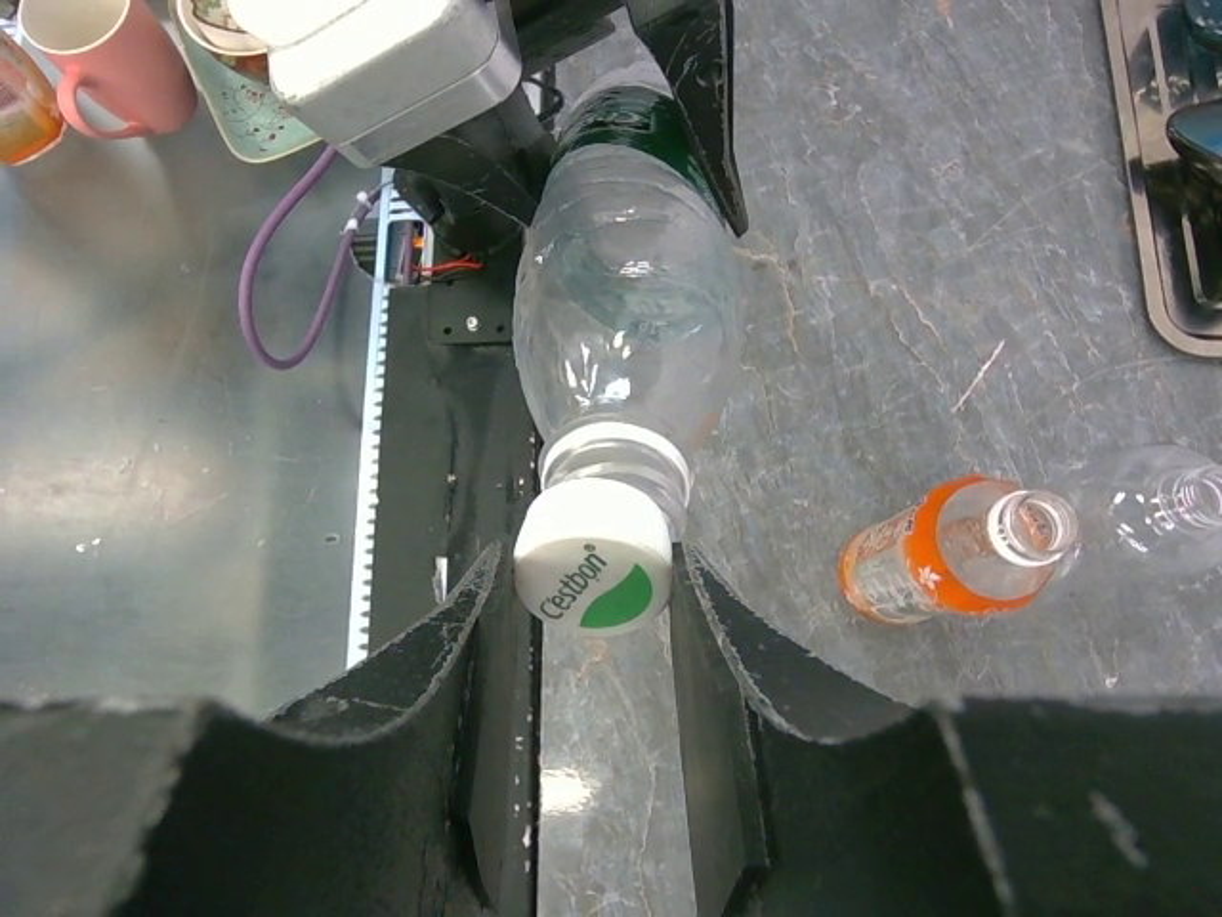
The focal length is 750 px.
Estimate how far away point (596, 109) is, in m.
0.241
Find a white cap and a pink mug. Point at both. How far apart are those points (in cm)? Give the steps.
White cap: at (592, 553), depth ≈ 13.0 cm
Pink mug: at (111, 48), depth ≈ 52.7 cm
Gap across the image ≈ 46.8 cm
Depth gap = 52.7 − 13.0 = 39.7 cm
Total distance = √(gap across the image² + depth gap²) = √(46.8² + 39.7²) = 61.4 cm
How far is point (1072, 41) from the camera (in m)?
0.594
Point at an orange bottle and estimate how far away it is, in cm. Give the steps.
Position in the image: (974, 553)
Edges: (951, 483), (966, 615)
Apparent size = √((966 − 951)² + (615 − 483)²) = 133 px
True size ≈ 6.1 cm
Distance from the camera = focal length × true size ÷ apparent size = 750 × 6.1 ÷ 133 = 34.4 cm
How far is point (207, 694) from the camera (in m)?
0.509
